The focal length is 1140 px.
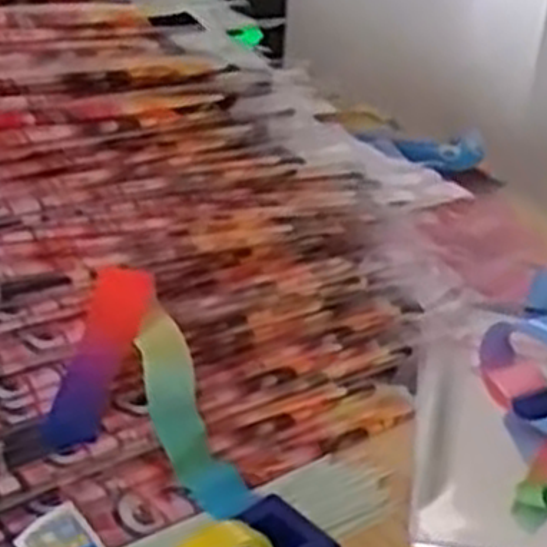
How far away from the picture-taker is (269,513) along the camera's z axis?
72.2 centimetres

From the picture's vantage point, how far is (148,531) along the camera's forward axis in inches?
33.97

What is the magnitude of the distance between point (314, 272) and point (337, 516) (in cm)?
25.3

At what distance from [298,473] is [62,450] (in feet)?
0.613

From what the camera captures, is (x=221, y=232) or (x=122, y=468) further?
(x=221, y=232)

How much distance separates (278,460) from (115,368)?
6.04 inches

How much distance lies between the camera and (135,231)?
101.0 cm

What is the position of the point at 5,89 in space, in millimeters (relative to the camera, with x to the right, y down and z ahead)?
(-257, -175, 1122)

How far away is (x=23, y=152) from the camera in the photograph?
104.8 cm

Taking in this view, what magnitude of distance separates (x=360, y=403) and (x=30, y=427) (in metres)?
0.277

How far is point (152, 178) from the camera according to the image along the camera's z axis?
41.69 inches

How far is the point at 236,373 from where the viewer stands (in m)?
0.974

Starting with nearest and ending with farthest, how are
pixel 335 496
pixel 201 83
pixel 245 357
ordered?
pixel 335 496 < pixel 245 357 < pixel 201 83

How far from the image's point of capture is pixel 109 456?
90.0 centimetres

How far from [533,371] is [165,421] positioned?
0.329 m

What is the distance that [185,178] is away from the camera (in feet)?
3.495

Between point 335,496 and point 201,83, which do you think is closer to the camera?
point 335,496

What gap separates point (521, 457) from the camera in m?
0.916

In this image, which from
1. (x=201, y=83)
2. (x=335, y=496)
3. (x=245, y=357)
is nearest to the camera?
(x=335, y=496)

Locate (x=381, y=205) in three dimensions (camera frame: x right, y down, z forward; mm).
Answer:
(103, -64, 1096)

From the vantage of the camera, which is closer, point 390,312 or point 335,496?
point 335,496

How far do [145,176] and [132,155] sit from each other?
26 millimetres

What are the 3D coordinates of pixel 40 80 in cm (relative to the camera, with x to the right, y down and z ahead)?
(-22.6, -18.6, 113.6)
